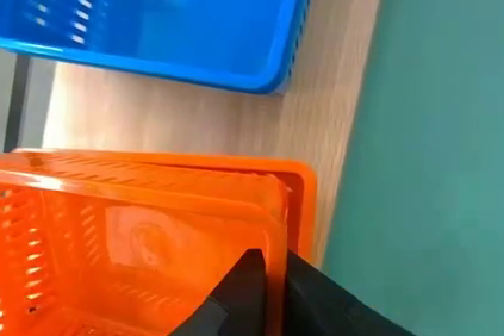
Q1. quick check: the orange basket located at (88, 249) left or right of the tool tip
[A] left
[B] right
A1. A

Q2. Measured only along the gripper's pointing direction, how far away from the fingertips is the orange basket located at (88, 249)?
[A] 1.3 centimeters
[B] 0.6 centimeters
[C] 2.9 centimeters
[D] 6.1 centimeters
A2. D

